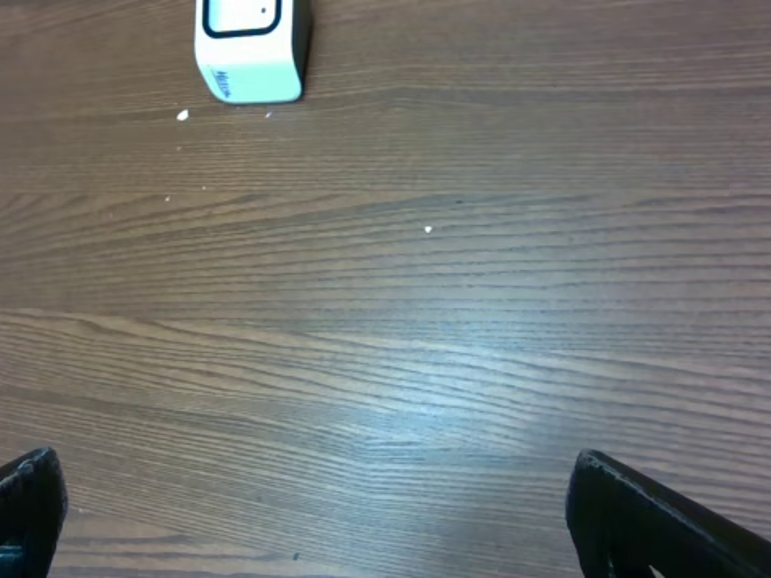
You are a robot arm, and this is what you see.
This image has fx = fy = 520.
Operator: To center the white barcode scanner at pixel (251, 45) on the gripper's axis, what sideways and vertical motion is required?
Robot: left 55 millimetres; up 74 millimetres
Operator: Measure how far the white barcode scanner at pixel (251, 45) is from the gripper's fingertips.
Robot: 416 millimetres
